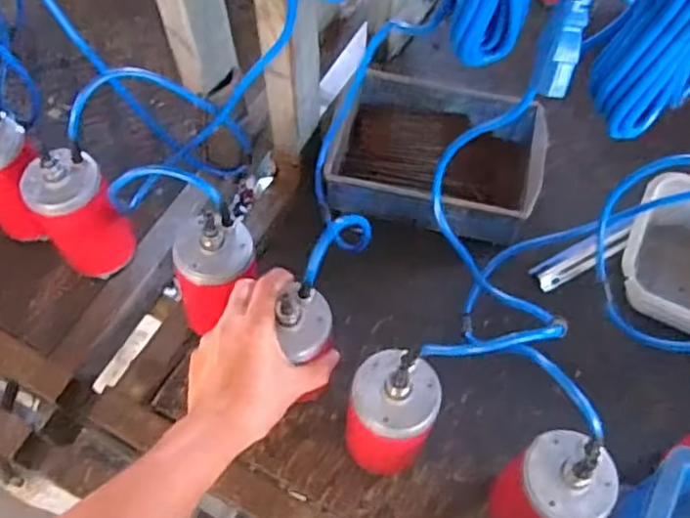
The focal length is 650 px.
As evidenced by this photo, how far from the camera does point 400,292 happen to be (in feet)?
2.39

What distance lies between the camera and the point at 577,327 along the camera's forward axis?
729 millimetres

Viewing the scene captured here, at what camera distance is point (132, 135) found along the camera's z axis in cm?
81.6

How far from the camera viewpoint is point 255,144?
2.772 ft

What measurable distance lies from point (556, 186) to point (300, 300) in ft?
1.38

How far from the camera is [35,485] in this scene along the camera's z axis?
0.73 meters

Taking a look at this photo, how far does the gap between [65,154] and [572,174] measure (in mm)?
593

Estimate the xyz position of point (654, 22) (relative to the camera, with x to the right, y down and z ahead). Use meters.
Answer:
(0.180, -0.137, 0.379)

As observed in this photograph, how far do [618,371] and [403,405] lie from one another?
30.7 centimetres

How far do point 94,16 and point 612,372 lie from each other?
2.753 feet

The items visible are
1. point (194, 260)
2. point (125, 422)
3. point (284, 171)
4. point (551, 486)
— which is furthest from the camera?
point (284, 171)

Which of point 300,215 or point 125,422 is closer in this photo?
point 125,422

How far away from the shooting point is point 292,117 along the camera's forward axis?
0.71 meters

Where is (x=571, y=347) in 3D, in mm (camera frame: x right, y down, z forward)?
(253, 99, 728)

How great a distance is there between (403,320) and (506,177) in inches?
8.86

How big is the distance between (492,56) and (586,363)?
0.39 meters

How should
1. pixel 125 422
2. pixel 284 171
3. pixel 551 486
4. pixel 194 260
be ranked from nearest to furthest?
pixel 551 486, pixel 194 260, pixel 125 422, pixel 284 171

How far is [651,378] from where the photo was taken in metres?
0.70

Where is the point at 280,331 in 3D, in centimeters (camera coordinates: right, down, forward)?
(-5.4, 6.2, 55.4)

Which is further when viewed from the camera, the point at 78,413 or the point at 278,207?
the point at 278,207

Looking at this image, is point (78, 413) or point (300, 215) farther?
point (300, 215)

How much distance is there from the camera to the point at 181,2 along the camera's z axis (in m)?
0.60

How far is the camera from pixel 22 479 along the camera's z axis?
2.365 feet
